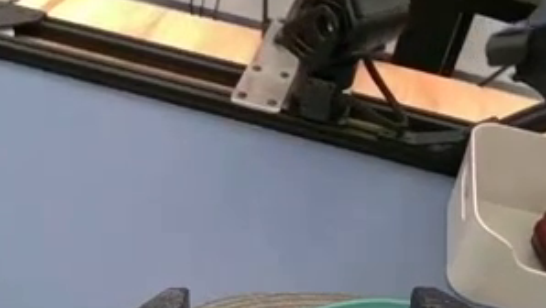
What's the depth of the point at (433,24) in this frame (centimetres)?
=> roughly 85.3 cm
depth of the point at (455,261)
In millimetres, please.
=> roughly 459 mm
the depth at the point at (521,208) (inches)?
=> roughly 21.3 in
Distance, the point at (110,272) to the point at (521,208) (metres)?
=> roughly 0.364 m
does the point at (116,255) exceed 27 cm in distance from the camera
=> yes
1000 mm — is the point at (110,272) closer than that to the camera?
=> yes
